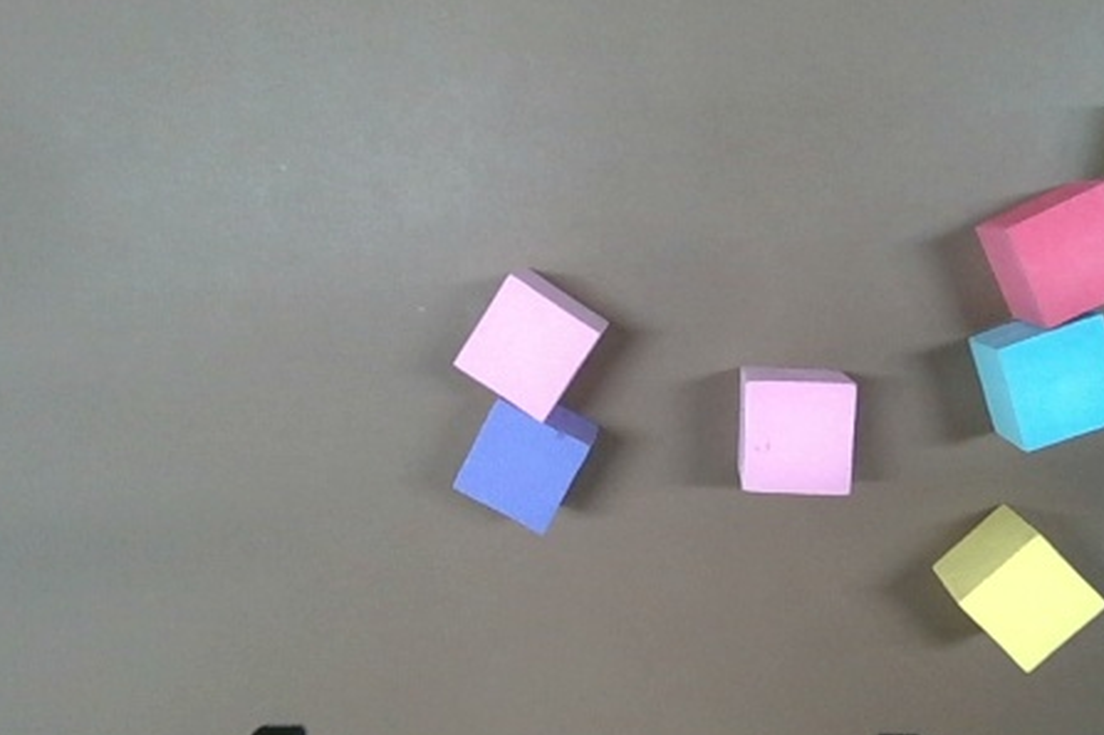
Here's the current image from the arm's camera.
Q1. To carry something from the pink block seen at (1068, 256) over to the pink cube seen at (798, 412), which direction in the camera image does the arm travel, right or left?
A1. left

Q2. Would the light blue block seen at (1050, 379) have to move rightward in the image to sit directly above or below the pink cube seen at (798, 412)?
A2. no

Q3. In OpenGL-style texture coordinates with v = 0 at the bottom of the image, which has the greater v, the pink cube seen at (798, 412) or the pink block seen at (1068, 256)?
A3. the pink block

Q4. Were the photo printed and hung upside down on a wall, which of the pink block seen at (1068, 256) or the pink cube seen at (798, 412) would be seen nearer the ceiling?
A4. the pink cube

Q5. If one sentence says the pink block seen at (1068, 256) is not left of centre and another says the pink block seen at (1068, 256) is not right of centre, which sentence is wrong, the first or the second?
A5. the second

